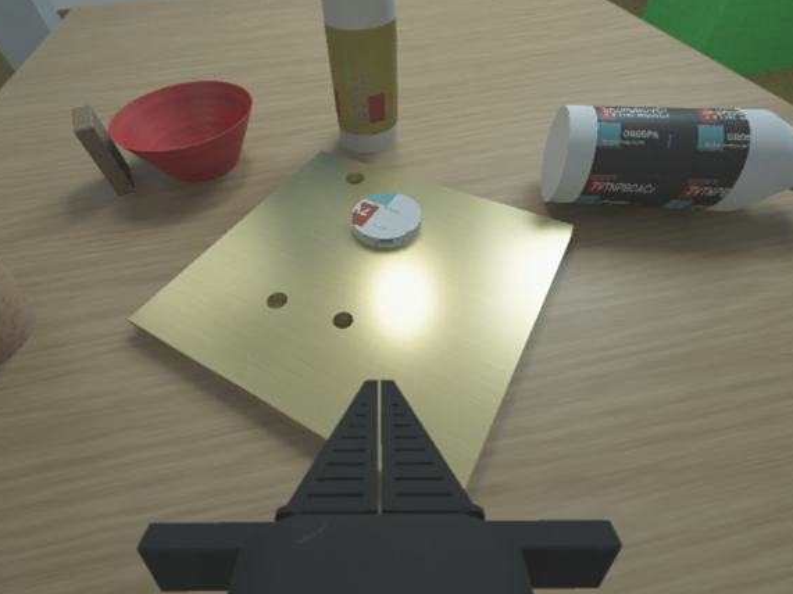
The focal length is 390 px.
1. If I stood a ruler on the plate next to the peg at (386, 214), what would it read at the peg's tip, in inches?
Roughly 0.3 inches
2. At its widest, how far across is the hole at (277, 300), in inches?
Roughly 0.5 inches
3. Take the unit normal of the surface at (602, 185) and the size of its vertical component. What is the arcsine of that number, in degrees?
Roughly 2°
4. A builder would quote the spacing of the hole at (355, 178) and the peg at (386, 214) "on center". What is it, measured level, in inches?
Roughly 2.2 inches
